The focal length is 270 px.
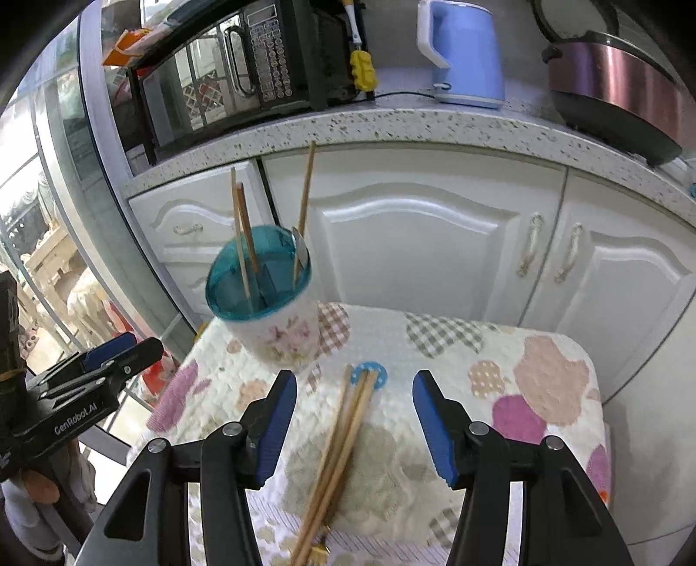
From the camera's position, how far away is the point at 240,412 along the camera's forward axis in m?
0.285

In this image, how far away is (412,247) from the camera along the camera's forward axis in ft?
1.290

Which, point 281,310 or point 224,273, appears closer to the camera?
point 281,310

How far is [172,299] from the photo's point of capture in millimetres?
730

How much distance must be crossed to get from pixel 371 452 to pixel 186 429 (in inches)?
9.06

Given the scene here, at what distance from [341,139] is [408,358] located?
281mm

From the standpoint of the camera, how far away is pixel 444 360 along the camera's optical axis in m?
0.302

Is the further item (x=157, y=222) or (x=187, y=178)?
(x=157, y=222)

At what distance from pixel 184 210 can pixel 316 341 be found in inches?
15.88

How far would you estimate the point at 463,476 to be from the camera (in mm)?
61

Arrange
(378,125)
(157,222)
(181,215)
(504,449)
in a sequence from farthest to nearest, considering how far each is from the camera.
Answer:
(157,222)
(181,215)
(378,125)
(504,449)

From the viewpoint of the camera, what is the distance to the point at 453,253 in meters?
0.377

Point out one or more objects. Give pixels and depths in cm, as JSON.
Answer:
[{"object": "loose chopsticks", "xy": [344, 440], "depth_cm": 25.0}]

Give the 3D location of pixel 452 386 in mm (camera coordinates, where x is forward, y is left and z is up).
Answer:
(278, -114, -87)

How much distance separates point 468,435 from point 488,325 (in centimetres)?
29.5

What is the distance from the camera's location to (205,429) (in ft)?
0.880

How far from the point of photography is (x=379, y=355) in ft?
1.051

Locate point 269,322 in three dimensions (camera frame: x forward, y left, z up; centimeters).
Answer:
(24.1, 7.6, -1.3)
